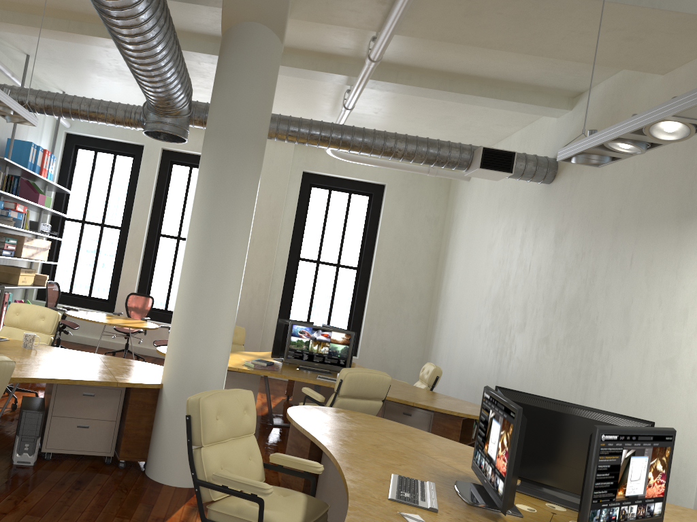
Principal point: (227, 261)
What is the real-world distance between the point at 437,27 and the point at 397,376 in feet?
24.1

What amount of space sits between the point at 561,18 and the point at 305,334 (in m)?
4.16

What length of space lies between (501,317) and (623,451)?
5520mm

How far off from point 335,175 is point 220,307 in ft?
23.7

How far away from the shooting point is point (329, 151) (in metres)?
9.91

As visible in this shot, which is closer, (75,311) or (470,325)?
(470,325)

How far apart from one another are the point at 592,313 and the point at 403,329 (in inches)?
211

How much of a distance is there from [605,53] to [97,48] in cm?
592

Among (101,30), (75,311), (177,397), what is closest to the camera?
(177,397)

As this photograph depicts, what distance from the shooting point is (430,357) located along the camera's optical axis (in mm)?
10699

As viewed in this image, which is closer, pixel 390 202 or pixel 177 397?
pixel 177 397

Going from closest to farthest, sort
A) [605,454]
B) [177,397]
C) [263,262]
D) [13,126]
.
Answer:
[605,454] < [177,397] < [13,126] < [263,262]

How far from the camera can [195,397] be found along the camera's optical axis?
3.30m

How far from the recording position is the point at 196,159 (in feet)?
38.3

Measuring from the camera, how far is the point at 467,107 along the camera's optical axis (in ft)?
26.1

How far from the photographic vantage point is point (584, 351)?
5927 mm

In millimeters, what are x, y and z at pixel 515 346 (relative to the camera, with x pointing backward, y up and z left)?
(-7437, -1052, -3544)

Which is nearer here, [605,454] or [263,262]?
[605,454]

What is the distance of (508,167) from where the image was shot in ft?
22.9

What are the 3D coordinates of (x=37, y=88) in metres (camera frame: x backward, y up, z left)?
(-10.53, 3.02, 3.32)

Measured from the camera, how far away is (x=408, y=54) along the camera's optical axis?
21.8ft

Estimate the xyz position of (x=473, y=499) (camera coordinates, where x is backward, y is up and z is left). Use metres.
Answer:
(-3.10, -1.22, -1.26)

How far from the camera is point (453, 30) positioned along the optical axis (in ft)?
17.3
